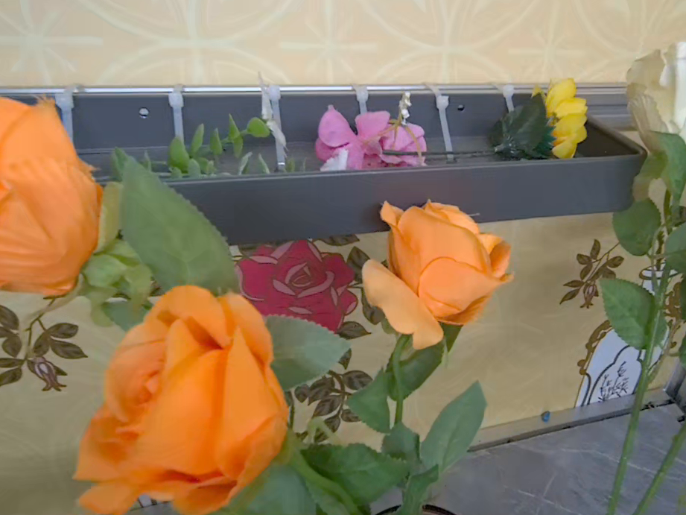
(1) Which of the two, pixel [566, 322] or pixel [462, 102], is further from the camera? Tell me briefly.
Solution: Between pixel [566, 322] and pixel [462, 102], the greater distance from the camera belongs to pixel [566, 322].
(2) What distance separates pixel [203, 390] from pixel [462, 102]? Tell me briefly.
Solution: As the crow flies, pixel [203, 390] to pixel [462, 102] is 30.5 centimeters.
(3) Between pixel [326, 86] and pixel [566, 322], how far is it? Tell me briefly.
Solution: Going straight from pixel [566, 322] to pixel [326, 86] covers 39.9 centimeters.
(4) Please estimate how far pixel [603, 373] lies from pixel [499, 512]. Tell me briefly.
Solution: The estimated distance from pixel [499, 512] to pixel [603, 373] is 24.5 centimeters.
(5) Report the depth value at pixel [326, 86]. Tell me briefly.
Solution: In camera coordinates, pixel [326, 86] has a depth of 38.4 centimeters.
